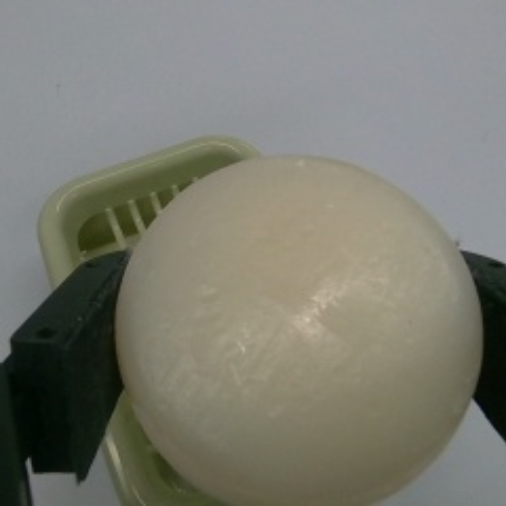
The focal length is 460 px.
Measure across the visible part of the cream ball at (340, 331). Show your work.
True span ≈ 5.9 cm
Endpoints: (117, 331), (481, 331)
Span in pixels = 481 − 117 = 364 px
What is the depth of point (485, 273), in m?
0.084
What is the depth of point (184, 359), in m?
0.068
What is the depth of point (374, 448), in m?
0.064
